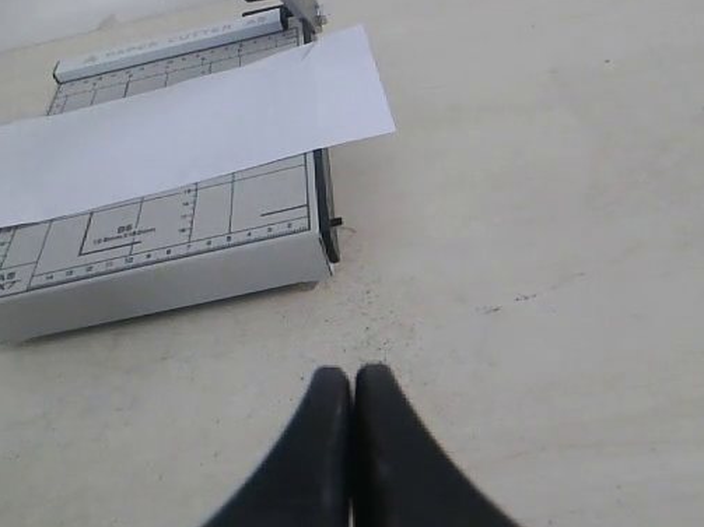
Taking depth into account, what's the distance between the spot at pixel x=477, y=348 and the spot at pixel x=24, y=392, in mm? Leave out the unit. 221
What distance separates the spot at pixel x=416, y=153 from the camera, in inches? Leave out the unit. 15.9
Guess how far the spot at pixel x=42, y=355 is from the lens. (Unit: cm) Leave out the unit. 36.0
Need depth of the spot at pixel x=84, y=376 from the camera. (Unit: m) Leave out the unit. 0.344
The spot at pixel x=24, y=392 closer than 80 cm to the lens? Yes.
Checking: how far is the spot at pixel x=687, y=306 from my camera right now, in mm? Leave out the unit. 297
